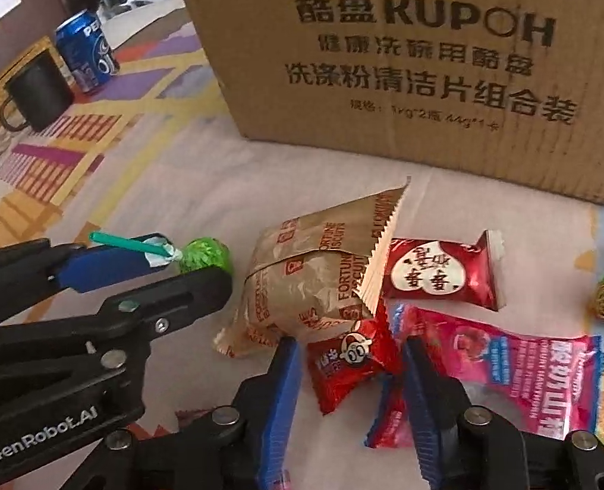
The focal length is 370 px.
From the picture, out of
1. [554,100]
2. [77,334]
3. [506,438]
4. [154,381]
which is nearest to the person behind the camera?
[506,438]

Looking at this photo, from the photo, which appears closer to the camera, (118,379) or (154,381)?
(118,379)

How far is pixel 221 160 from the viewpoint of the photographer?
0.732 feet

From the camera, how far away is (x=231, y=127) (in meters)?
0.243

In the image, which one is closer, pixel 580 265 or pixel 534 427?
pixel 534 427

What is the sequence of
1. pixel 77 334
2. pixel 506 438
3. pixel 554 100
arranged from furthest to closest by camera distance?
pixel 554 100 → pixel 77 334 → pixel 506 438

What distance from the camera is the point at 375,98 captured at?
155 mm

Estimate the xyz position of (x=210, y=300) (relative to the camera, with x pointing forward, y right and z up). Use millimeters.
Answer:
(136, -35, -21)

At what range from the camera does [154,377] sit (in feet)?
0.492

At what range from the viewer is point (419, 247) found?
13.2 centimetres

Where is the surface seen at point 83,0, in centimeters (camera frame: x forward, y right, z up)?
(150.7, -134.2, 140.6)

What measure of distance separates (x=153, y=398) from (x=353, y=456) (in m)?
0.090

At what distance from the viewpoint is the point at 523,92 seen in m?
0.114

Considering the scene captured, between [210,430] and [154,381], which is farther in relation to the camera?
[154,381]

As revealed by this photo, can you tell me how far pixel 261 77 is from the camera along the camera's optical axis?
0.173 meters

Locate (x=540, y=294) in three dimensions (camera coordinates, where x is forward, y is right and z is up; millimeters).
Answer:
(125, 96, -20)

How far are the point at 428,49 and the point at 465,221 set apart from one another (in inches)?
3.07

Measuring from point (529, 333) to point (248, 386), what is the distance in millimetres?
105

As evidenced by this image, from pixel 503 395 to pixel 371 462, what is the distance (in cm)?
5.1

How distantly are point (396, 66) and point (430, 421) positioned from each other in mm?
131

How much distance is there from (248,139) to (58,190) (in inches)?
7.68

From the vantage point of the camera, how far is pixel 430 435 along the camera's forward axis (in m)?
0.070

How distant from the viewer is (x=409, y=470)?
0.104m
